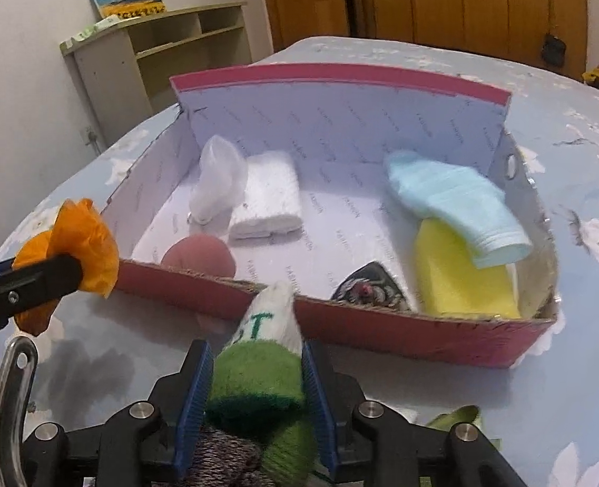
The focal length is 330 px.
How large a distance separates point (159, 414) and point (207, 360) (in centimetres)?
3.3

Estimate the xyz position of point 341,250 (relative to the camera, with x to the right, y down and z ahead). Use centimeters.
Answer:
(2.7, 0.4, 21.0)

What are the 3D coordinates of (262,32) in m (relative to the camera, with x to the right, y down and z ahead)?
(-0.309, -2.160, 2.799)

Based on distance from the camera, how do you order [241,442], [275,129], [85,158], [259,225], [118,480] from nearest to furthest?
[118,480], [241,442], [259,225], [275,129], [85,158]

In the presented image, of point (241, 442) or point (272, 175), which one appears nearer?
point (241, 442)

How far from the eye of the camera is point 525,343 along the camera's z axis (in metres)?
0.125

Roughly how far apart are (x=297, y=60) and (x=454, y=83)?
2.232 feet

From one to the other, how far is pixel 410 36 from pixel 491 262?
288.5 cm

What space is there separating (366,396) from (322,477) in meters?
0.055

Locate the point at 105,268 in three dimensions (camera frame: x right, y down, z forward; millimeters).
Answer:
(-86, 10, 127)

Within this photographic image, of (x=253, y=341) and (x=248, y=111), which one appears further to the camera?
(x=248, y=111)

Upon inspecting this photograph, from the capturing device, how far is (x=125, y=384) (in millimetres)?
156

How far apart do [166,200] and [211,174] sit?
7.7cm

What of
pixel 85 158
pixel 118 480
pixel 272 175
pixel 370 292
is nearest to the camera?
pixel 118 480

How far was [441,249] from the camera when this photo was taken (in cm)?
17.0

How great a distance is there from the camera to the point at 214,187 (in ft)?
0.730

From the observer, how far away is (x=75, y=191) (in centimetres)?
31.2

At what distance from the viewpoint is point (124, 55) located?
1012 mm

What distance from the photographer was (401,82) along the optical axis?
20.5 centimetres

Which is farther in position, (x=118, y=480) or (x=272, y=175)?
(x=272, y=175)

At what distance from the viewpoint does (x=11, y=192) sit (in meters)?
0.935

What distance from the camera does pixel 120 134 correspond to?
130.9cm

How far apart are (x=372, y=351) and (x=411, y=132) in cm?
16.9
